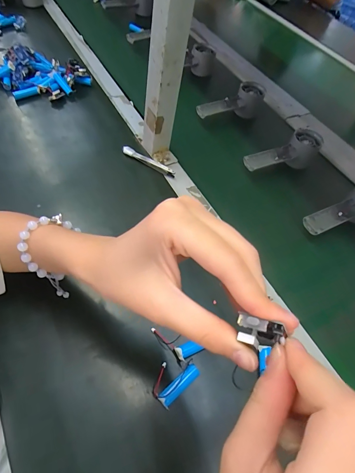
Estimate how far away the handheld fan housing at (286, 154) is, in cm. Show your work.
Endpoints: (250, 171), (320, 135)
Physical span: about 15.0 cm
Span in pixels = sqrt((320 - 250)^2 + (171 - 135)^2) = 79 px
Focal length: about 280 px
Depth = focal length * physical span / span in pixels = 280 * 15.0 / 79 = 53.2 cm
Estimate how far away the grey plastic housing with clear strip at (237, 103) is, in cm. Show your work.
Endpoints: (202, 118), (263, 87)
Physical span: about 14.9 cm
Span in pixels = sqrt((263 - 202)^2 + (118 - 87)^2) = 68 px
Depth = focal length * physical span / span in pixels = 280 * 14.9 / 68 = 61.4 cm
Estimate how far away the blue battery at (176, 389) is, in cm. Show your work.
Endpoints: (196, 366), (161, 403)
Physical span: about 5.6 cm
Span in pixels = sqrt((196 - 161)^2 + (403 - 366)^2) = 51 px
Depth = focal length * physical span / span in pixels = 280 * 5.6 / 51 = 30.7 cm
